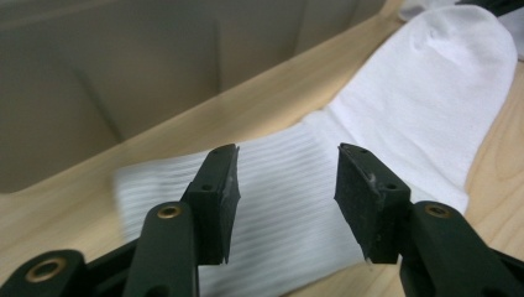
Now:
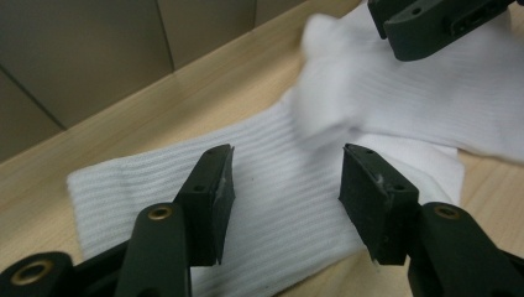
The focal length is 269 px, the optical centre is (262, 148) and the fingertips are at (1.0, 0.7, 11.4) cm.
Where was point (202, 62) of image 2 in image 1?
[244, 87]
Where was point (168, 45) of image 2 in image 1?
[219, 71]
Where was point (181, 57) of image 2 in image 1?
[227, 82]
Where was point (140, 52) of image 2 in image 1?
[195, 77]
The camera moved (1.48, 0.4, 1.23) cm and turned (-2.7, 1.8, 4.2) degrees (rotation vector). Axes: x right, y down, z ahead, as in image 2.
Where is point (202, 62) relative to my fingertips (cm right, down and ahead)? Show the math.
Same point in image 1: (244, 87)
Lens distortion: small
Corrected for the turn = (244, 87) rotated by (2.7, -1.8, -4.2) degrees = (230, 75)
Disparity in x = 230 - 202 = 28 px
Pixels from centre = 230 - 262 = -32 px
Depth = (focal length * move right - pixels from centre * move ahead) / disparity = (269 * 1.48 - (-32) * 1.23) / 28 = (398.12 - (-39.36)) / 28 = 437.48 / 28 = 15.6 cm
Right of the camera = (x - centre x) * depth / focal length = (202 - 262) * 15.6 / 269 = -3.5 cm
Down from the camera = (y - centre y) * depth / focal length = (62 - 148) * 15.6 / 269 = -5.0 cm
From the fingertips = (right, down, depth) - fingertips = (-3.5, -5.0, 15.6) - (1.0, 0.7, 11.4) = (-4.5, -5.7, 4.2) cm
Between the fingers? no
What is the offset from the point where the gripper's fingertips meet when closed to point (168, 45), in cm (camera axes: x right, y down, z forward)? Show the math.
Same point in image 1: (219, 71)
Lens distortion: small
Corrected for the turn = (219, 71) rotated by (2.7, -1.8, -4.2) degrees = (203, 60)
Disparity in x = 203 - 168 = 35 px
Pixels from centre = 203 - 262 = -59 px
Depth = (focal length * move right - pixels from centre * move ahead) / disparity = (269 * 1.48 - (-59) * 1.23) / 35 = (398.12 - (-72.57)) / 35 = 470.69 / 35 = 13.4 cm
Right of the camera = (x - centre x) * depth / focal length = (168 - 262) * 13.4 / 269 = -4.7 cm
Down from the camera = (y - centre y) * depth / focal length = (45 - 148) * 13.4 / 269 = -5.1 cm
From the fingertips = (right, down, depth) - fingertips = (-4.7, -5.1, 13.4) - (1.0, 0.7, 11.4) = (-5.7, -5.8, 2.0) cm
Between the fingers? no
